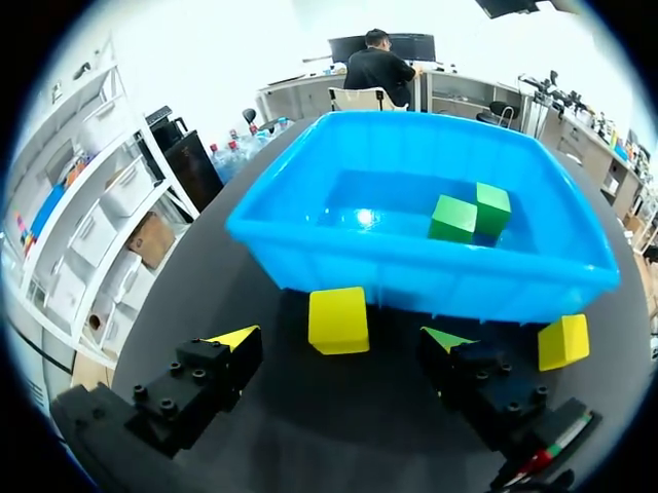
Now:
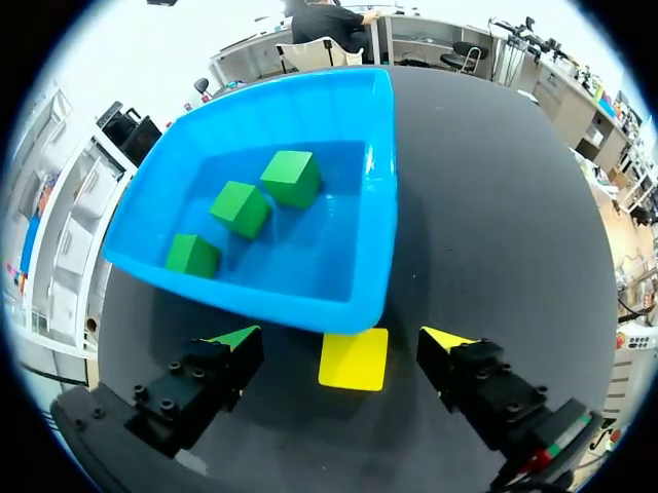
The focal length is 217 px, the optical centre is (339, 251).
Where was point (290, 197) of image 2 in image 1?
[493, 224]
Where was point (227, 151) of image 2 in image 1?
[373, 169]
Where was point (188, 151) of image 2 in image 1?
[333, 154]
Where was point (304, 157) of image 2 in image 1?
[503, 193]
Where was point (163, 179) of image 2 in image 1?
[314, 171]
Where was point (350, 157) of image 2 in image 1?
hidden
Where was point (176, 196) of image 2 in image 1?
[319, 198]
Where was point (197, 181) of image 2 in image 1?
[339, 190]
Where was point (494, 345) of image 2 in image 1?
on the gripper
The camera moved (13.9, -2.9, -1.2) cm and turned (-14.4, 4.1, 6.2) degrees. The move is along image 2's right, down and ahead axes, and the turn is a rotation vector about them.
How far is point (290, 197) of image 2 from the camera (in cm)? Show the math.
Same point in image 1: (493, 224)
Lens distortion: too large to triangulate
Depth ~ 14.7 cm
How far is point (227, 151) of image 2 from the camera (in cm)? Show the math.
Same point in image 1: (373, 169)
Lens distortion: too large to triangulate
Depth ~ 20.8 cm
